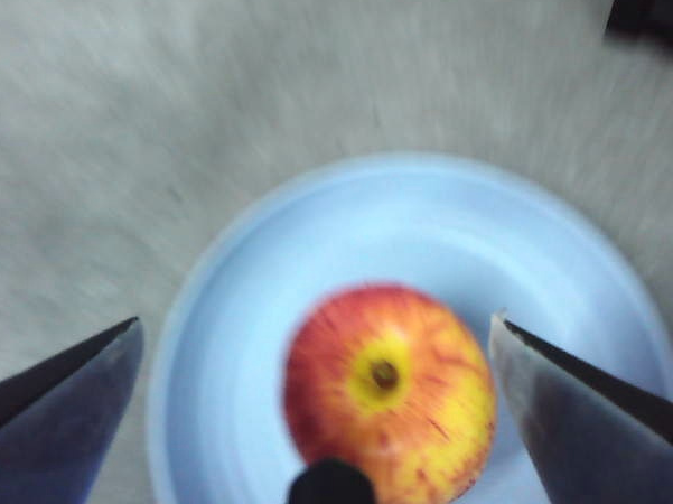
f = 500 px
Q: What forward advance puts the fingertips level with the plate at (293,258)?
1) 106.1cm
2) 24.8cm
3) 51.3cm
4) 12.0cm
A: 4) 12.0cm
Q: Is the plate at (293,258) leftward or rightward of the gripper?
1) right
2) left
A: 2) left
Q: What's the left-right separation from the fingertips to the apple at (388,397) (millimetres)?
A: right 19mm
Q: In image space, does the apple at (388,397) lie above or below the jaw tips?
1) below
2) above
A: 1) below
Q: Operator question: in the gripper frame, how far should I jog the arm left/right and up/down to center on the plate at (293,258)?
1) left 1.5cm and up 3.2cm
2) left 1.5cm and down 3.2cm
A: 2) left 1.5cm and down 3.2cm
